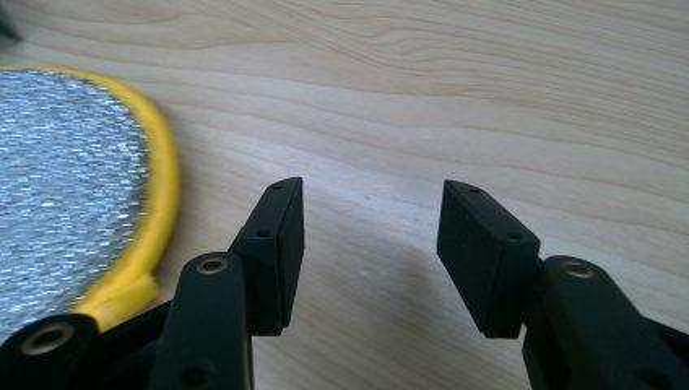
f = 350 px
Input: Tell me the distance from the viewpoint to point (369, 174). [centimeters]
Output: 13.7
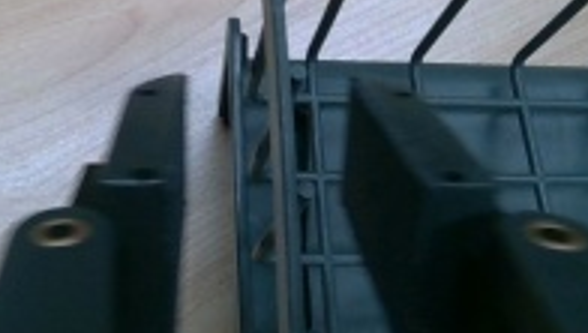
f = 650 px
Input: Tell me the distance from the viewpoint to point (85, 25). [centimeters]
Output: 20.7
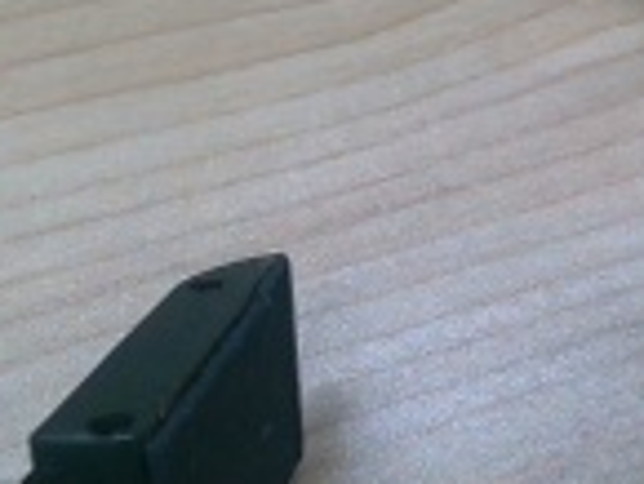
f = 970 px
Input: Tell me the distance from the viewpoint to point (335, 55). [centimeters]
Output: 13.8
